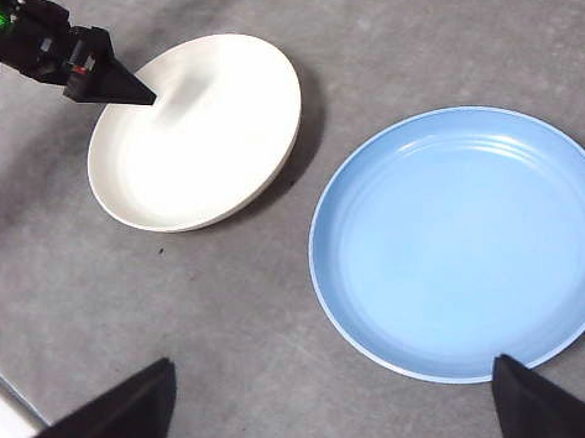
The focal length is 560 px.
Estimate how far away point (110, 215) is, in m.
0.494
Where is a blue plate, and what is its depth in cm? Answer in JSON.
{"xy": [465, 233], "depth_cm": 38.6}
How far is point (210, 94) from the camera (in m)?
0.514
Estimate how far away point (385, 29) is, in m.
0.494
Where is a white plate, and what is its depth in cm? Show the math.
Location: (179, 162)
Edge pixels: (114, 216), (279, 51)
Apparent span = √((279 - 114)² + (216 - 51)²) = 233 px
True span ≈ 19.6 cm
Distance from the camera = focal length · true span / apparent span = 560 · 19.6 / 233 = 47.1 cm
